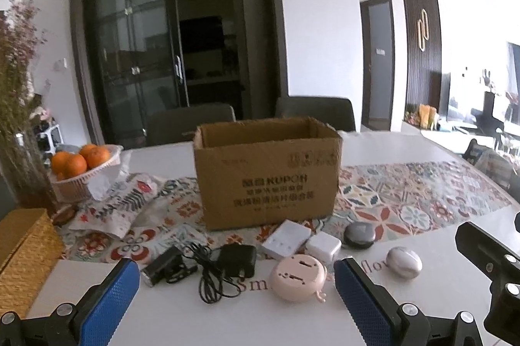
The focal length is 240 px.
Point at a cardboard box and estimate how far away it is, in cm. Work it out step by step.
Pixel: (270, 169)
Opposite edges: (197, 178), (340, 163)
Apparent size = √((340 - 197)² + (178 - 163)²) = 144 px
True size ≈ 22.6 cm
Distance from the camera = focal length × true size / apparent size = 240 × 22.6 / 144 = 37.7 cm
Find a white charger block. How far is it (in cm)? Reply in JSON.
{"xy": [289, 236], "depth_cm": 36.0}
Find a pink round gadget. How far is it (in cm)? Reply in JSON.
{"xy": [298, 277], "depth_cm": 27.0}
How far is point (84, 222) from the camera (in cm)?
39.7
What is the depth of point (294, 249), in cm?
33.6
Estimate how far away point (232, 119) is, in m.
0.871
